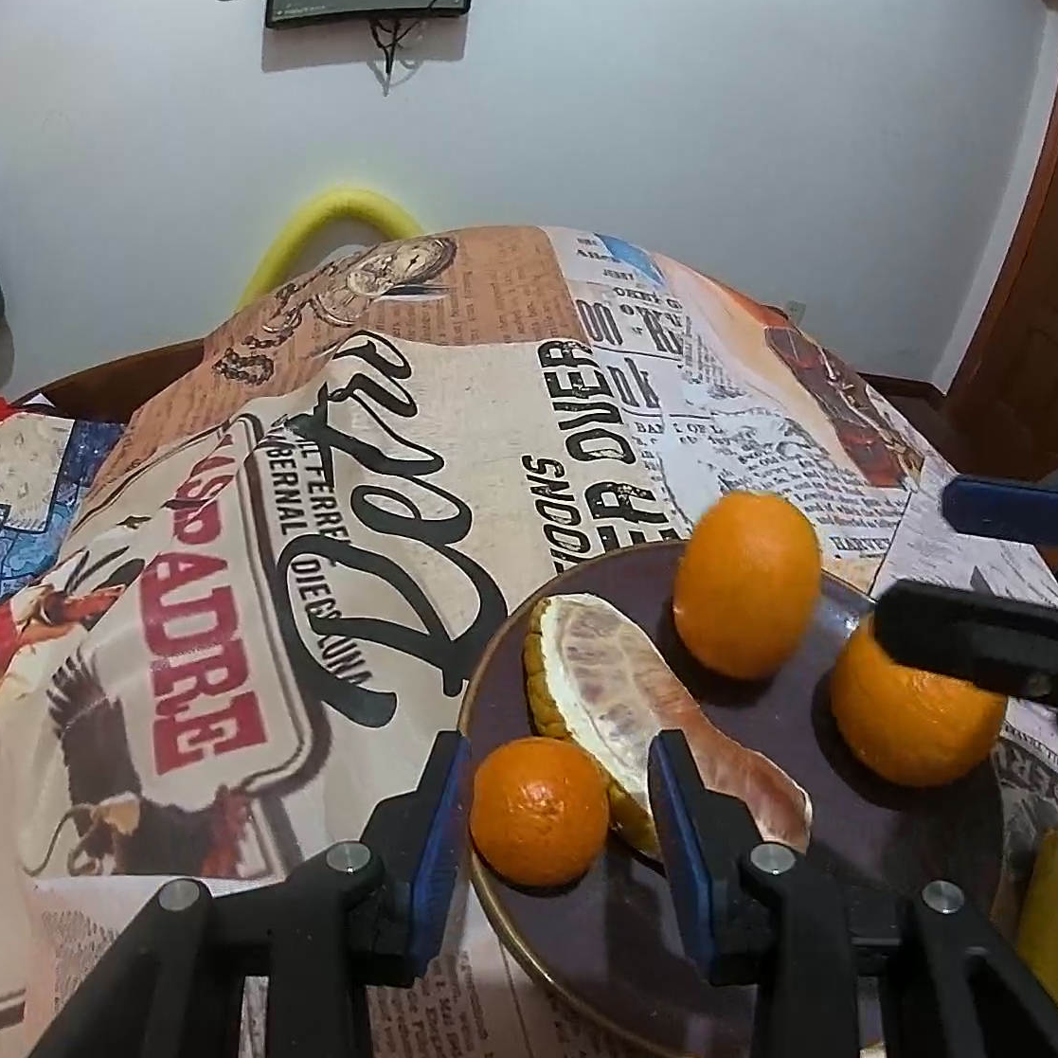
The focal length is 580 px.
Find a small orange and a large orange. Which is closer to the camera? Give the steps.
Small orange: at (539, 812), depth ≈ 12.8 cm
Large orange: at (746, 582), depth ≈ 17.0 cm
Compare the depths: 12.8 < 17.0
Closer: small orange
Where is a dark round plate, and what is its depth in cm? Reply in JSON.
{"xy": [658, 970], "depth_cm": 13.1}
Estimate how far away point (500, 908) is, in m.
0.130
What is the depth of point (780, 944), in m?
0.060
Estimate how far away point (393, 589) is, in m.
0.218
